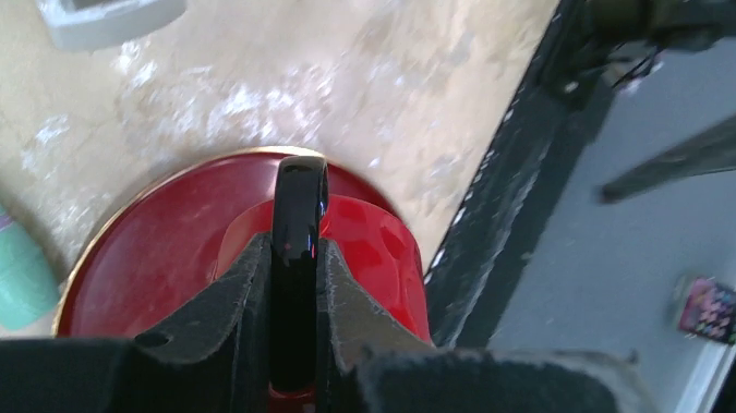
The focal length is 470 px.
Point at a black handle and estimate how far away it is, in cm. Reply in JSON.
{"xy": [302, 193], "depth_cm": 14.0}
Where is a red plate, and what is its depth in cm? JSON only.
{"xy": [148, 262], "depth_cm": 35.0}
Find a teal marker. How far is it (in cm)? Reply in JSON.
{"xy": [3, 272], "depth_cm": 27.9}
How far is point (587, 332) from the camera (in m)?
0.554
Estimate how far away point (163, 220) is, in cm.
34.9
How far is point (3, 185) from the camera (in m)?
0.310
